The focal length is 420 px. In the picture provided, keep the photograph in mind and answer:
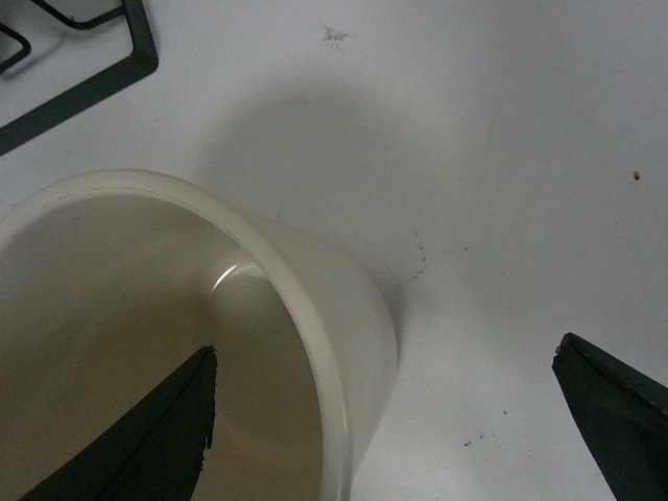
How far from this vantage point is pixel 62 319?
0.365 ft

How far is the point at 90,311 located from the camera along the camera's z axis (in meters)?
0.119

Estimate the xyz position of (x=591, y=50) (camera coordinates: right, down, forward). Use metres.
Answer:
(0.085, -0.068, 0.136)

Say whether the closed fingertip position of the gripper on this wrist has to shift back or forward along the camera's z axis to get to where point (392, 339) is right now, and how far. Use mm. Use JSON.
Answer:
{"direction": "forward", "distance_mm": 47}

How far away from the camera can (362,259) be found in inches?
6.05

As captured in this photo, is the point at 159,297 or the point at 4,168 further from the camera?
the point at 4,168

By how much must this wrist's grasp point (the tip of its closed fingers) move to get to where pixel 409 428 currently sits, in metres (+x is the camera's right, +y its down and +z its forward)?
(0.019, 0.038, 0.045)

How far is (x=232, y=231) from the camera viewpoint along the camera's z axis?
2.86 inches

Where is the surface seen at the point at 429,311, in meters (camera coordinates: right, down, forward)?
(0.033, 0.020, 0.146)

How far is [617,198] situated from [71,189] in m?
0.151

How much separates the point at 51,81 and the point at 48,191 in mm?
147

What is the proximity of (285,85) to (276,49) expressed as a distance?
16 mm

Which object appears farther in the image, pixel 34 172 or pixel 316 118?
pixel 34 172

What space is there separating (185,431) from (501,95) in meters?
0.140

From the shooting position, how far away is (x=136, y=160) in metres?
0.185

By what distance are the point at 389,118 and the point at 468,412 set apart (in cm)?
10.8

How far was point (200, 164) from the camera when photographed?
17.6 centimetres

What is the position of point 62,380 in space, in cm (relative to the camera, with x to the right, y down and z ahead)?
(-7.7, 3.5, 11.6)

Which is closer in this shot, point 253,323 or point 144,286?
point 144,286

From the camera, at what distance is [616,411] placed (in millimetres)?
80

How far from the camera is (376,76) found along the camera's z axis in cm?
15.6

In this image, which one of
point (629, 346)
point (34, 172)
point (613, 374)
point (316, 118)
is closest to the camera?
point (613, 374)

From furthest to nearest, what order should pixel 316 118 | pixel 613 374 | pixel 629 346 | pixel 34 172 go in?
pixel 34 172 > pixel 316 118 > pixel 629 346 > pixel 613 374

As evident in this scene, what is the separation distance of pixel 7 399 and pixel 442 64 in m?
0.166

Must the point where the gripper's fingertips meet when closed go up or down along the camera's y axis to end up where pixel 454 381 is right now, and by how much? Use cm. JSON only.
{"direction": "down", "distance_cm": 2.1}

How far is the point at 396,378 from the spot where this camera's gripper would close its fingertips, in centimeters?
5.4

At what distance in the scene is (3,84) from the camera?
0.201 metres
